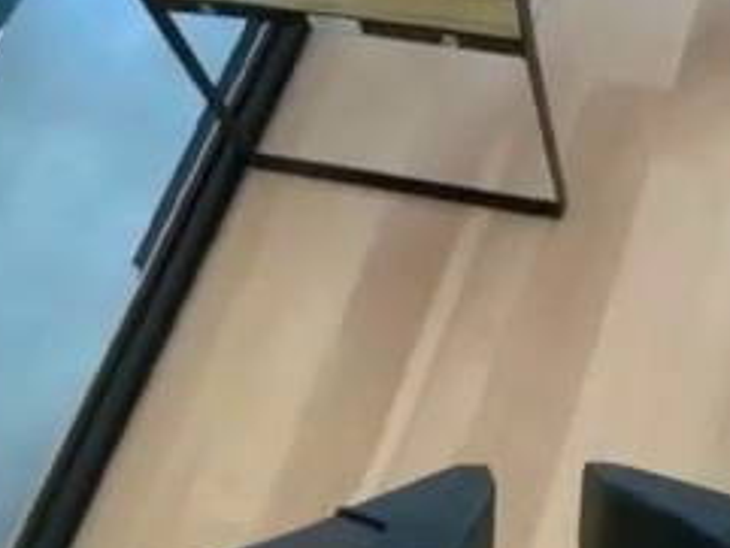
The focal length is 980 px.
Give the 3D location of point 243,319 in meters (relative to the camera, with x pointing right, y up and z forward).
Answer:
(-0.069, -0.027, 0.582)

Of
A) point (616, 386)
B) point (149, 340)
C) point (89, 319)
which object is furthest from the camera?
point (89, 319)

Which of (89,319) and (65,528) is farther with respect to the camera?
(89,319)

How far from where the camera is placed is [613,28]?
0.606 meters

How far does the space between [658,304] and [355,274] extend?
17.3 cm

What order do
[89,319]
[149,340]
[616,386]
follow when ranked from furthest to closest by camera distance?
[89,319] > [149,340] > [616,386]

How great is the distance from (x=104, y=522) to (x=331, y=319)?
0.550ft

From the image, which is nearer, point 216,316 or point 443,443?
point 443,443

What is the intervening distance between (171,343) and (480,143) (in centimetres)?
21.8

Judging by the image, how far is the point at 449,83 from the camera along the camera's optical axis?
24.45 inches

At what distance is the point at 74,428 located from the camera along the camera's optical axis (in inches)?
21.99

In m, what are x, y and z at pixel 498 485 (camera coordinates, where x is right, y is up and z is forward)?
(0.068, -0.108, 0.492)

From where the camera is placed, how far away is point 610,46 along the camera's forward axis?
1.970 feet

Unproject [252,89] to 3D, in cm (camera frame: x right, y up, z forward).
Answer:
(-7.0, 11.7, 64.4)

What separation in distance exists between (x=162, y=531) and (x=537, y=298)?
0.240 metres

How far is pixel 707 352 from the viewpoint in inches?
19.41

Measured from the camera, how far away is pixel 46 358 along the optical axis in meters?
1.687

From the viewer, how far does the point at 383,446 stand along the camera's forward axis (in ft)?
1.706

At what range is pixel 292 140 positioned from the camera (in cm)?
63.4

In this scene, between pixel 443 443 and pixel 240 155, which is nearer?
pixel 443 443

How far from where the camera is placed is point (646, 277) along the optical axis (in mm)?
522

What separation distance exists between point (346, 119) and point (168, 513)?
0.264 meters

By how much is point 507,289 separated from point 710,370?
0.119 metres
